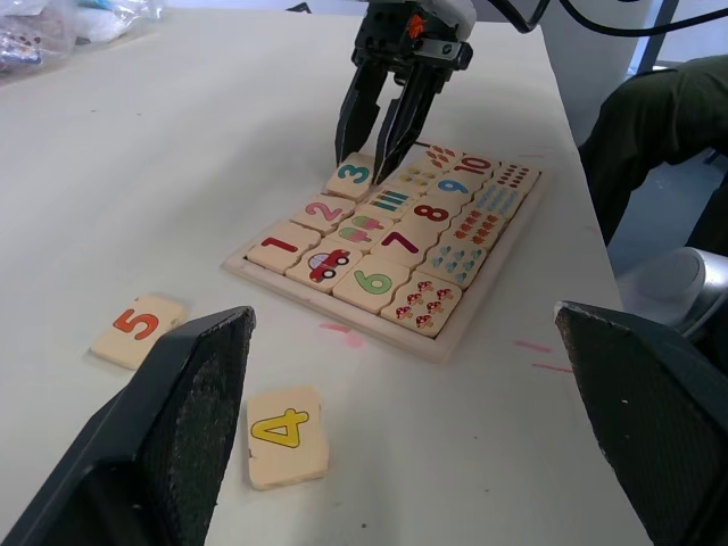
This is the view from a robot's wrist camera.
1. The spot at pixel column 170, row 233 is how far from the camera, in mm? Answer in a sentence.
Relative to the camera, the spot at pixel column 170, row 233 sits at a depth of 282 millimeters.
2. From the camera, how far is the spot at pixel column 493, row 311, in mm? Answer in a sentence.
The estimated depth of the spot at pixel column 493, row 311 from the camera is 226 millimeters.
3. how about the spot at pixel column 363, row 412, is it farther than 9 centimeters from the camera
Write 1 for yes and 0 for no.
1
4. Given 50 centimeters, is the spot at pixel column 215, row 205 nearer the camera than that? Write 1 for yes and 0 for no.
1
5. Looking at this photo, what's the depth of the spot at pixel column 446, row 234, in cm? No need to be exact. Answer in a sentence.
The camera sees the spot at pixel column 446, row 234 at a depth of 27 centimeters.
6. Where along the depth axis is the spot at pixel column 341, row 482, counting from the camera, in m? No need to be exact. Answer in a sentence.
Along the camera's viewing axis, the spot at pixel column 341, row 482 is 0.16 meters out.
